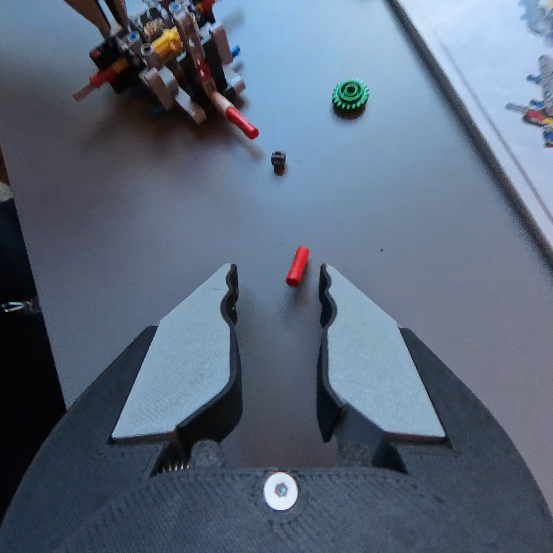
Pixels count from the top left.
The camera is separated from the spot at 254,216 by 17.4 cm.
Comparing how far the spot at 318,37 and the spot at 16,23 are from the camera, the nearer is the spot at 318,37.
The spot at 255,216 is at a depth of 17.4 cm.
